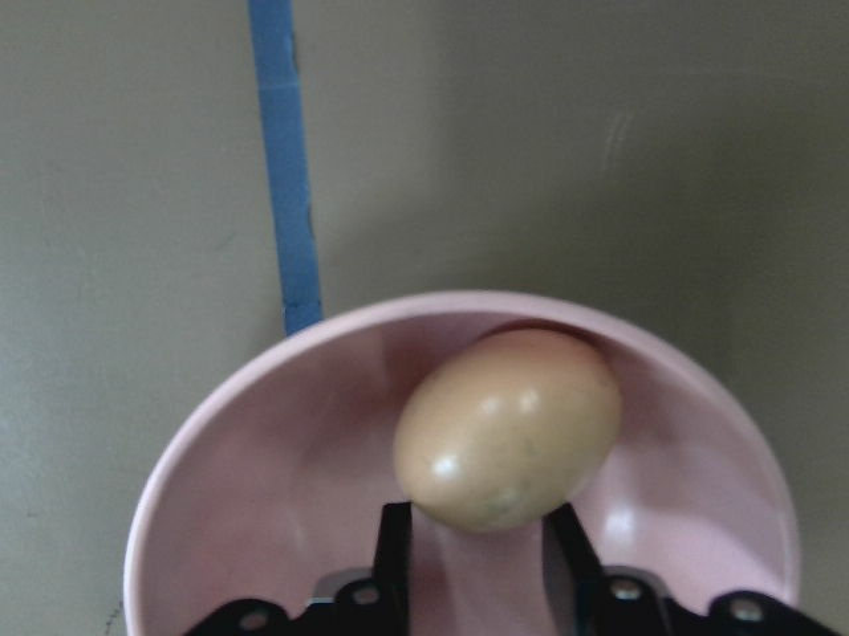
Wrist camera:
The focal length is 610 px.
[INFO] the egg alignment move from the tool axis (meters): right: 0.01 and up: 0.04
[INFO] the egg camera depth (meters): 0.14
